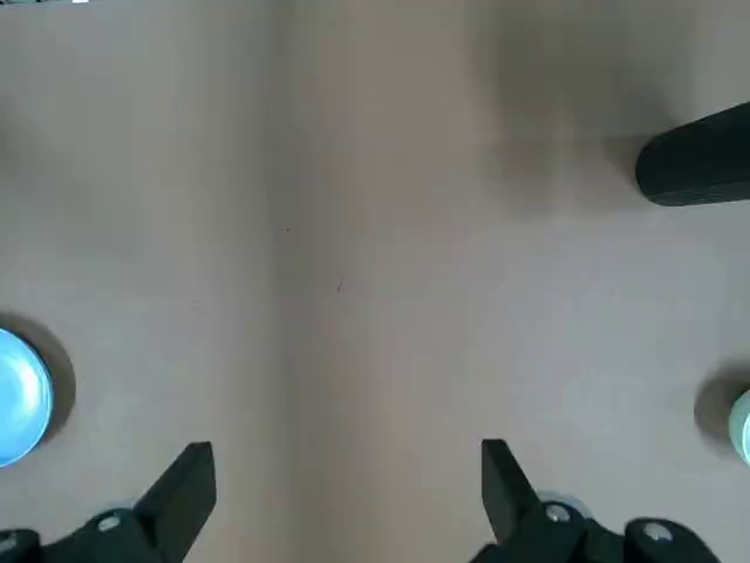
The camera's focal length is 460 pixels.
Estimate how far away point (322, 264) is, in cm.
59.9
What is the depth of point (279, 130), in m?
0.584
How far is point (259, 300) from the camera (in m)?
0.603
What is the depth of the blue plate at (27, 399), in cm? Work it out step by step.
Real span ≈ 14.2 cm
Edge pixels: (26, 345), (26, 453)
Apparent span = 453 − 345 = 108 px
Depth = focal length × real span ÷ apparent span = 460 × 14.2 ÷ 108 = 60.5 cm
